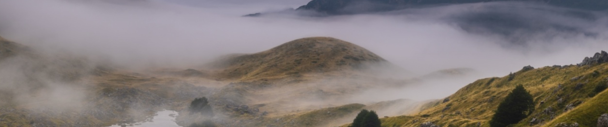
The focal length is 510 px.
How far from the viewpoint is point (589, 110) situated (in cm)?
7259

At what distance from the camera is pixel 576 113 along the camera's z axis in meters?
73.1

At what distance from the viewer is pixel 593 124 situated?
2743 inches

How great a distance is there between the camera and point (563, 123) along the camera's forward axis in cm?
7111

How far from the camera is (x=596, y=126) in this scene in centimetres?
6911

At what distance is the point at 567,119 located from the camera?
7180cm
